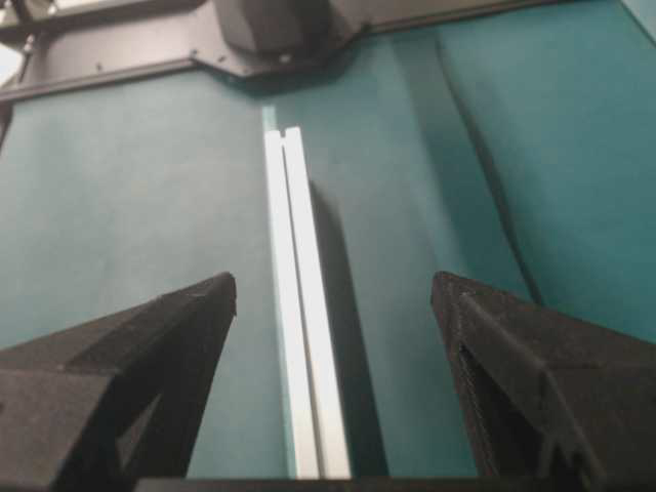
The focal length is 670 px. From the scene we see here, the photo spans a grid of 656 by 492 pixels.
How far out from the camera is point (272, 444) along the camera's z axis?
43.5 centimetres

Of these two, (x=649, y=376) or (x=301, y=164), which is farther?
(x=301, y=164)

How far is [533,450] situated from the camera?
0.119 m

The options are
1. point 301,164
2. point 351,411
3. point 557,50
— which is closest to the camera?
point 351,411

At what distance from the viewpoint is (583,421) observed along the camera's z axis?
7.7 centimetres

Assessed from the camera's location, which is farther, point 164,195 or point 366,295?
point 164,195

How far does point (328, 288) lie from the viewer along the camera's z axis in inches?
20.06

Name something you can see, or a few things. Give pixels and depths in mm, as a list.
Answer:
- rail [303, 339]: 444 mm

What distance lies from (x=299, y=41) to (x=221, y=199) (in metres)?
0.206

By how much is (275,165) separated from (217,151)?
117 mm

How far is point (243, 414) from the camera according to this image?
0.452 m

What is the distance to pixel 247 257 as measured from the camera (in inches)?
21.35

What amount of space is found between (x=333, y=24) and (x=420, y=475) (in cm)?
48.8

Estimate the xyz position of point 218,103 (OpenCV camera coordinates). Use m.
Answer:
(-0.107, -0.156, 0.679)

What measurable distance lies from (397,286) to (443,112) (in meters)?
0.204

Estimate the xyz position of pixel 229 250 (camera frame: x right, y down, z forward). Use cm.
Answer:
(-7.8, -0.4, 55.0)

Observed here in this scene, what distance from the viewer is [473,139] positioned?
1.936 feet

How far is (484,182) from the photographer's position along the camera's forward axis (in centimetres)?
55.6
